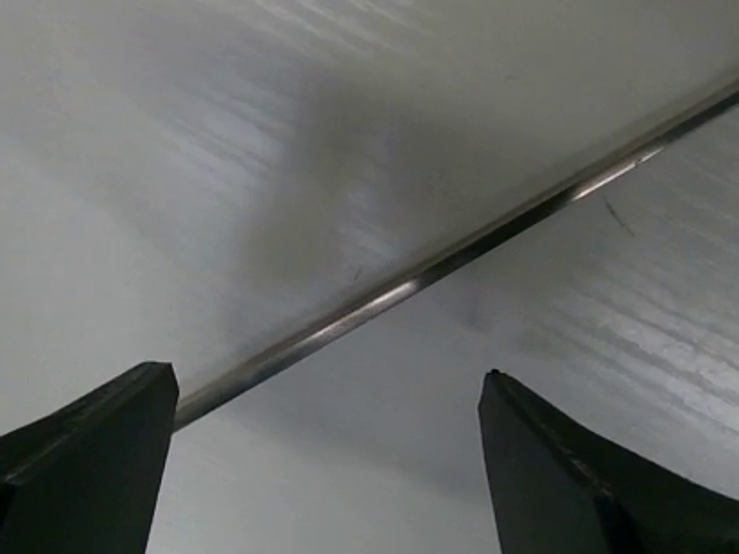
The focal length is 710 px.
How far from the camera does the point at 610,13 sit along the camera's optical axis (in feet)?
0.41

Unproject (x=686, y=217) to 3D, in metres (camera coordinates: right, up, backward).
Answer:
(0.062, 0.012, -0.141)

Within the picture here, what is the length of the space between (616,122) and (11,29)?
126mm

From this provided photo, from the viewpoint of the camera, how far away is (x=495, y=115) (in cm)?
13.8

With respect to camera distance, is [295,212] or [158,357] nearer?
[295,212]

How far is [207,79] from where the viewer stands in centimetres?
14.6

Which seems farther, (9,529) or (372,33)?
(372,33)

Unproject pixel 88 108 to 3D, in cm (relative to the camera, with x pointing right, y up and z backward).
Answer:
(-6.2, 3.7, -15.5)

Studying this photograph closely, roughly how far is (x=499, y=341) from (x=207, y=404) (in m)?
0.08

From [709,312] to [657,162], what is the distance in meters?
0.04

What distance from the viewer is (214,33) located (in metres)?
0.14

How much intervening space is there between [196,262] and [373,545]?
10.2 centimetres

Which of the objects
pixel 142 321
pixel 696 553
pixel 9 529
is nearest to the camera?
pixel 696 553

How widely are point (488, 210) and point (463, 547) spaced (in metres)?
0.10

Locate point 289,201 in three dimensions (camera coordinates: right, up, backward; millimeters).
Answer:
(-18, 17, -156)

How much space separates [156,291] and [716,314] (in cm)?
12.9

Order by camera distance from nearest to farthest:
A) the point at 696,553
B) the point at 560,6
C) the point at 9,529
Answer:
the point at 696,553 < the point at 9,529 < the point at 560,6

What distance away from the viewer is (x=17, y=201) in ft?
0.56

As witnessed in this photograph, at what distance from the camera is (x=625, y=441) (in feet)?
0.56

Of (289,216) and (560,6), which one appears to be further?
(289,216)

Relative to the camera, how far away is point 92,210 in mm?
168

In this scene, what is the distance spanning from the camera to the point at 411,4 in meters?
0.13

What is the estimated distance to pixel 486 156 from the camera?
0.14 m
